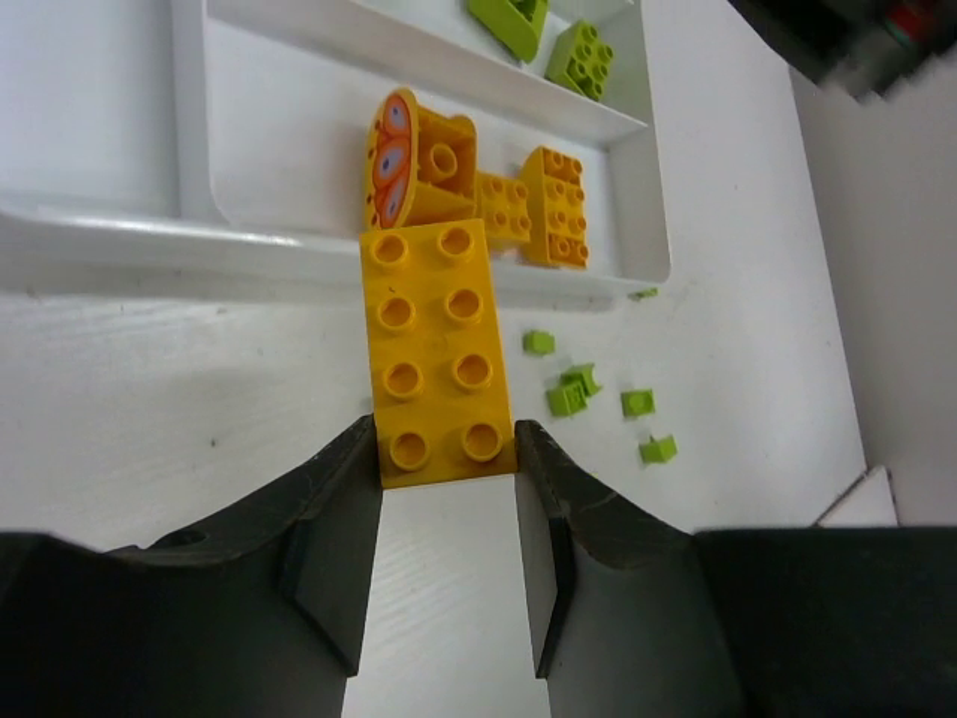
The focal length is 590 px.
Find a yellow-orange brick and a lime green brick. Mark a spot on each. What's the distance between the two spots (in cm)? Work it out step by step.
Yellow-orange brick: pixel (440, 385), depth ≈ 13.4 cm
Lime green brick: pixel (579, 66), depth ≈ 33.3 cm
Gap across the image ≈ 18.8 cm
Depth gap = 33.3 − 13.4 = 19.9 cm
Distance = √(gap across the image² + depth gap²) = √(18.8² + 19.9²) = 27.4 cm
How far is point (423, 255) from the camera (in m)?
0.14
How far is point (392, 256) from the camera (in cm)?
14.1
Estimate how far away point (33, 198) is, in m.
0.18
